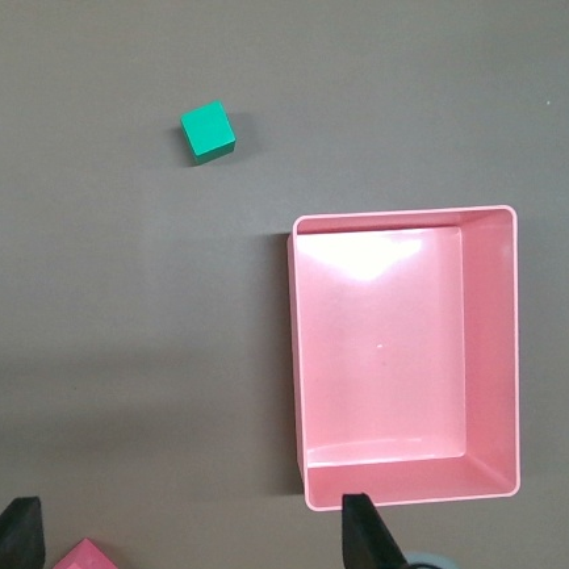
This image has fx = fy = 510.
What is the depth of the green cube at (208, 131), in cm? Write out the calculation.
Actual size: about 5.0 cm
Opposite edges: (188, 140), (229, 123)
Apparent size = sqrt((229 - 188)^2 + (140 - 123)^2) = 44 px
Distance from the camera = focal length * actual size / apparent size = 510 * 5.0 / 44 = 58.0 cm
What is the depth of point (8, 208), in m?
0.614
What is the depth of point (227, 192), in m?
0.623
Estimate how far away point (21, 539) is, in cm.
13.3
